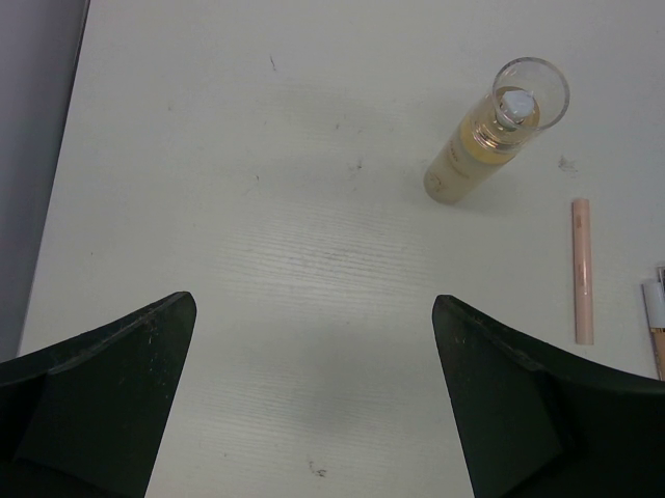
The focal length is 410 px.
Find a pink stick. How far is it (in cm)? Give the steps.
Pixel: (582, 270)
Edge pixels: (580, 198), (584, 344)
Apparent size = √((584 − 580)² + (344 − 198)²) = 146 px
Physical size ≈ 13.1 cm
Depth = focal length × physical size / apparent size = 410 × 13.1 / 146 = 36.8 cm
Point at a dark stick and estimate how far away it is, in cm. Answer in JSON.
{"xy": [655, 325], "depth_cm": 35.3}
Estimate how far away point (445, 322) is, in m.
0.136
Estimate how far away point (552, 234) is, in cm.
36.6
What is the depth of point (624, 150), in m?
0.374
